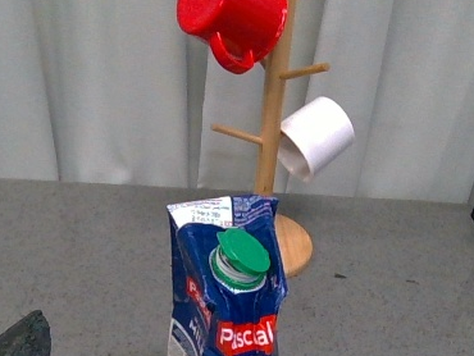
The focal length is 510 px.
gripper advance to level with the red mug: 0.360 m
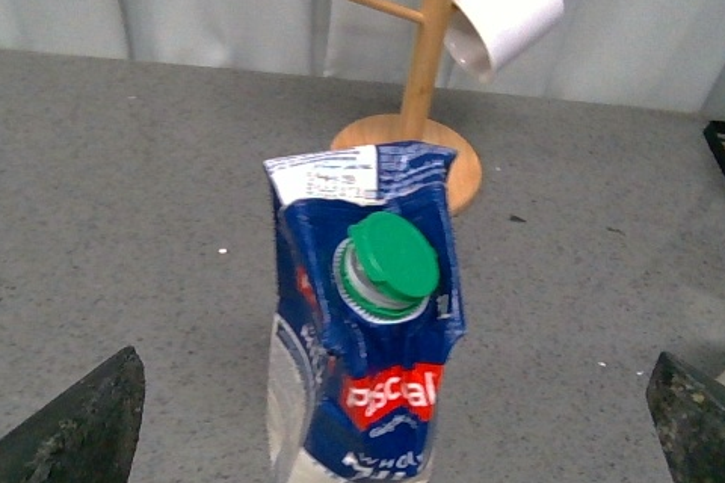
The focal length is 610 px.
gripper advance to level with the cup located at (508, 3): 0.359 m
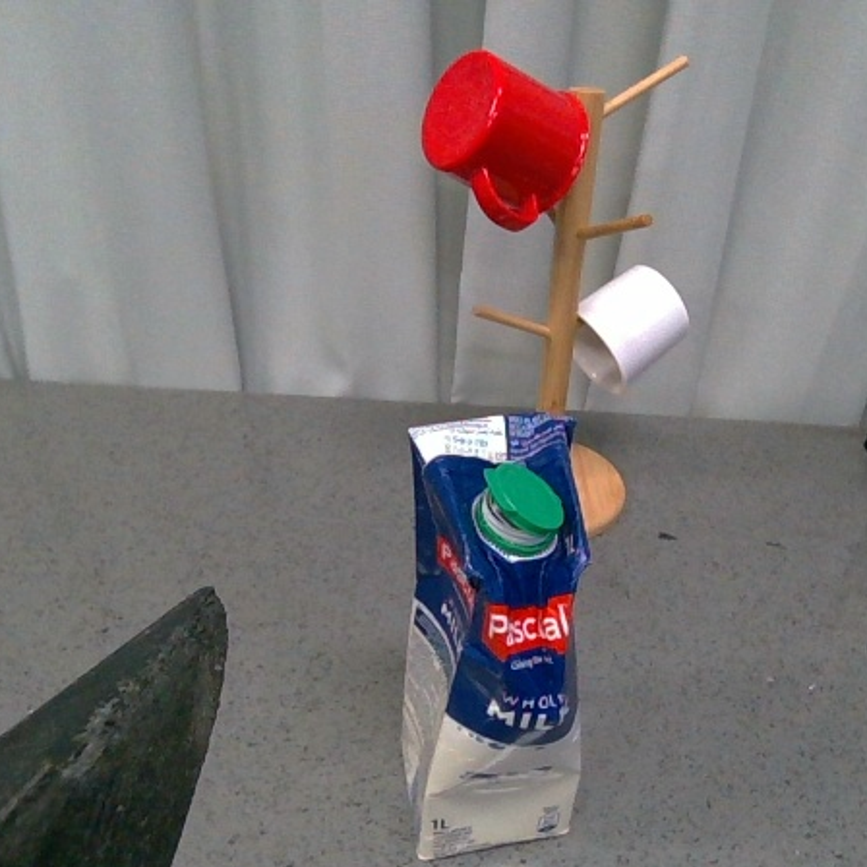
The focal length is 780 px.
gripper advance to level with the red mug: 0.358 m
